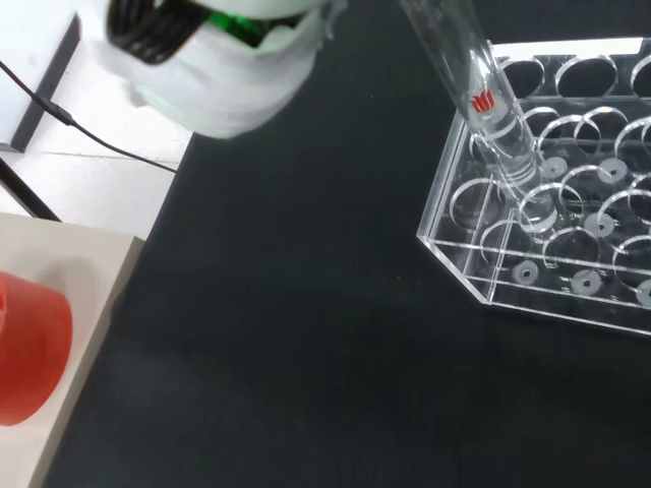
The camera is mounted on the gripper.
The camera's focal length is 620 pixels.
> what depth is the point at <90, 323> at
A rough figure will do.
The depth is 40cm.
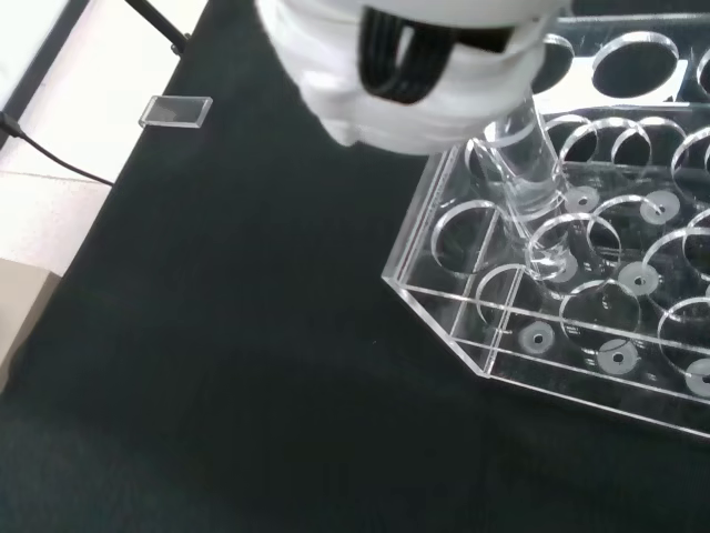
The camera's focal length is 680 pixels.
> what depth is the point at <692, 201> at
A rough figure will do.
The depth is 21cm.
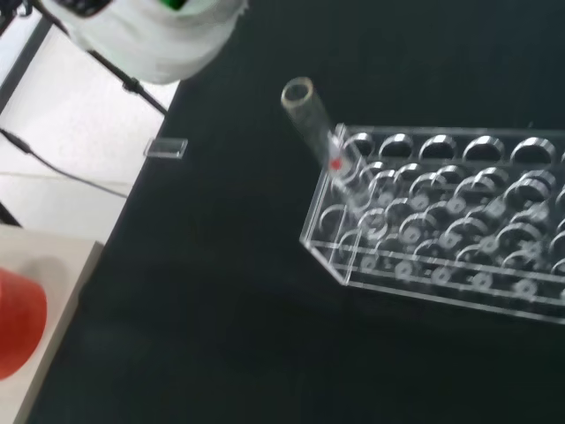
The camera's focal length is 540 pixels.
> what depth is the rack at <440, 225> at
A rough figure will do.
The depth is 35cm.
